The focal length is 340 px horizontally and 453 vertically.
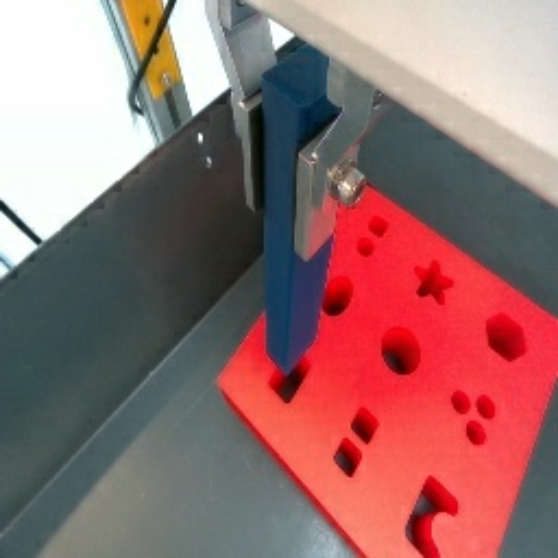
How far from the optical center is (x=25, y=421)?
290mm

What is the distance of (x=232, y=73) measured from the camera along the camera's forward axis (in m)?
0.125

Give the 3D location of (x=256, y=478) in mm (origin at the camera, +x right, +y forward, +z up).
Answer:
(-16, 318, -141)

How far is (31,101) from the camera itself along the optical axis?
0.324m

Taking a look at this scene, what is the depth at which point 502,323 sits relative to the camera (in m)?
0.318

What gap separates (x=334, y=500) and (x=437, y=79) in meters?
0.254

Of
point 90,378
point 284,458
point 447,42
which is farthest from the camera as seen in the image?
point 90,378

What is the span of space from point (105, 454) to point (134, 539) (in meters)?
0.068

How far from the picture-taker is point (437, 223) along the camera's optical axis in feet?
1.289

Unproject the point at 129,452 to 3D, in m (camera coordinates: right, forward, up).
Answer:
(-0.141, 0.333, -0.128)

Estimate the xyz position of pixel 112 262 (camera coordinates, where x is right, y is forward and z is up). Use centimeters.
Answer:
(-14.0, 29.5, 1.1)

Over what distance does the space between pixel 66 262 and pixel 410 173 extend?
1.204ft

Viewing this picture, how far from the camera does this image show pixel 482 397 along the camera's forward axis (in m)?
0.286

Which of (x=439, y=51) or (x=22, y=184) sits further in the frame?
(x=22, y=184)

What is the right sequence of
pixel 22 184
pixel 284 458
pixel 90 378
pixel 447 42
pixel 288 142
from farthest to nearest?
pixel 22 184, pixel 90 378, pixel 284 458, pixel 288 142, pixel 447 42

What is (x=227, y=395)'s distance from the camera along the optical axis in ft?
0.984

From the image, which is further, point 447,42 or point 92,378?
point 92,378

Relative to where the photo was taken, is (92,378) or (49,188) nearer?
(92,378)

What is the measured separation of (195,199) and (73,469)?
9.12 inches

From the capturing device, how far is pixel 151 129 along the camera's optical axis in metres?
0.361

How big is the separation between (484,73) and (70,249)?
0.945 ft

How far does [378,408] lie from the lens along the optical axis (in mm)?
287

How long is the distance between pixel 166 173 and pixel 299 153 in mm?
206
